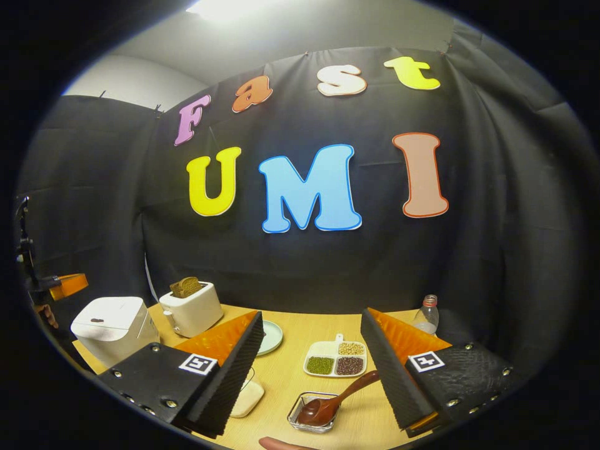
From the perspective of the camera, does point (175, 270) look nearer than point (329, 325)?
No

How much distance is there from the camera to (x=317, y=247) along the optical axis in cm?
65.7

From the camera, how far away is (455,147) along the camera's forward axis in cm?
47.0

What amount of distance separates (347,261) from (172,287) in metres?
0.61

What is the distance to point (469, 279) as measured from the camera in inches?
18.66

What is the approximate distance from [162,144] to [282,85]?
0.83m

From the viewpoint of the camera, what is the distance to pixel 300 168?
2.168 ft

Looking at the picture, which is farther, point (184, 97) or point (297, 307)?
point (184, 97)

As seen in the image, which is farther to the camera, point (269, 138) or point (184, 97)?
point (184, 97)

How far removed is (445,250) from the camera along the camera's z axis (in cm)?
51.5

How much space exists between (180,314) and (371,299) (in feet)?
2.11

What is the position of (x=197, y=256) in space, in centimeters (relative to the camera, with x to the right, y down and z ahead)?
(-48.9, 16.6, 85.2)

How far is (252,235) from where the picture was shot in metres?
0.74

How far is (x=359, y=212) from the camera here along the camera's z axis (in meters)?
0.60

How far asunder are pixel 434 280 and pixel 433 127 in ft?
1.95

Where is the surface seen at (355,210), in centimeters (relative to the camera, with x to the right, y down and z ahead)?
(17.3, -5.0, 60.4)

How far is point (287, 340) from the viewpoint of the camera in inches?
21.12

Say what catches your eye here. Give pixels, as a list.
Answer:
- rice cooker (112,328)
- wooden spoon (340,397)
- chopstick holder (309,417)
